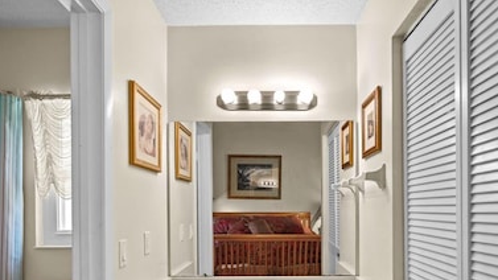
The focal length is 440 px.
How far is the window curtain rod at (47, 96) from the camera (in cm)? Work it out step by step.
Edge pixels: (23, 95), (70, 97)
Physical span: about 27.8 cm
Span in the image = sqrt((70 - 23)^2 + (97 - 95)^2) = 47 px
Depth = focal length * physical span / span in the image = 440 * 27.8 / 47 = 260.3 cm
